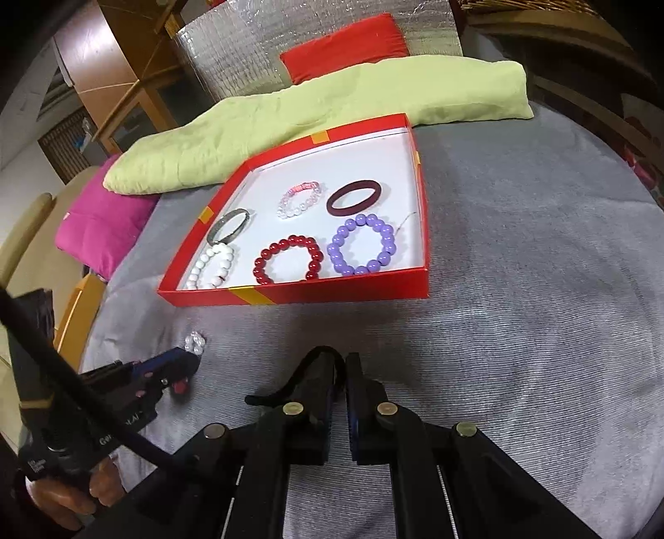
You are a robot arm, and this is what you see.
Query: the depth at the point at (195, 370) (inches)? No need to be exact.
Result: ~7 inches
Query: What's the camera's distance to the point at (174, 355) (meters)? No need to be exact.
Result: ~0.17 meters
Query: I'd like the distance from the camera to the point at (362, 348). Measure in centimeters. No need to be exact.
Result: ~15 centimeters
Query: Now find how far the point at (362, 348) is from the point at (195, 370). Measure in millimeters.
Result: ~139 millimeters
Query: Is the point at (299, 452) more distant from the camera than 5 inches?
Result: no
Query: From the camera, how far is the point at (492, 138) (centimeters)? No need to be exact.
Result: ~24 centimeters
